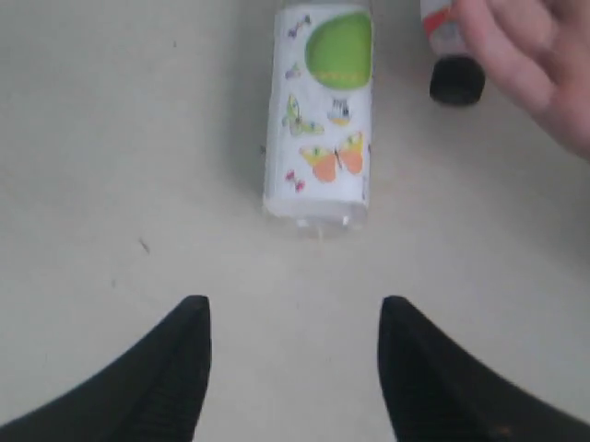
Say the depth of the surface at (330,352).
29.0 cm.
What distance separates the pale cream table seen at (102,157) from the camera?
33.9 cm.
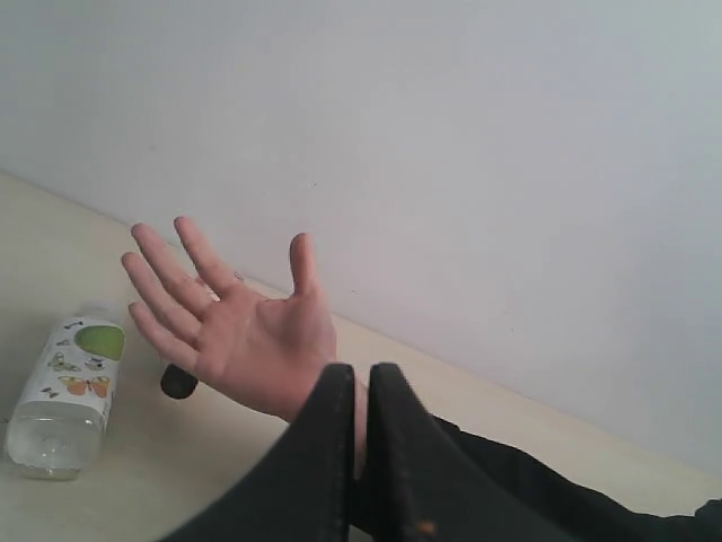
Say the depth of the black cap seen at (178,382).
48.7 cm.
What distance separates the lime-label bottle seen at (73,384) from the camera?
41.3 cm.
